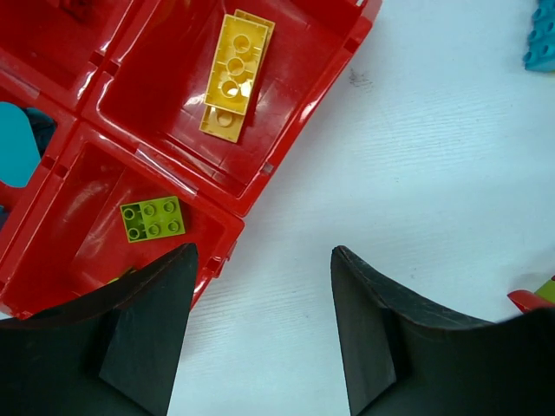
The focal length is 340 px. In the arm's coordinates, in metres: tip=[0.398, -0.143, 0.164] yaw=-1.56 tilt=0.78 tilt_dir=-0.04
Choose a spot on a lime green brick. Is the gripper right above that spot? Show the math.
Lime green brick: pixel (154, 218)
Where the gripper would land: (261, 215)
Gap right in the image: about -0.085 m
Gap up in the image: about 0.000 m
Image right, in the arm's axes = (cos(yaw), sin(yaw)) = (cos(-1.56), sin(-1.56)) = (0.011, -1.000)
Image up, in the arm's axes = (-sin(yaw), cos(yaw)) = (1.000, 0.011)
Move = gap right * image right + gap up * image up = -0.085 * (0.011, -1.000) + 0.000 * (1.000, 0.011) = (-0.001, 0.085) m
Goal = tip + move = (0.398, -0.143) + (-0.001, 0.085) = (0.397, -0.058) m
Distance to move = sqrt((-0.001)^2 + 0.085^2) = 0.085 m
Lined up (within 0.02 m)? 0.085 >= 0.02, so no
